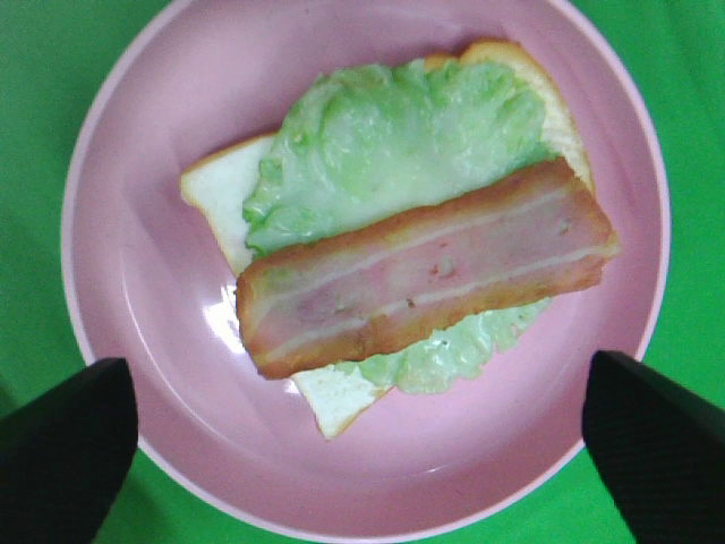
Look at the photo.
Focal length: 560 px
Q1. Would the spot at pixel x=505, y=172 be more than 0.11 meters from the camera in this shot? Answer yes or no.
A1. Yes

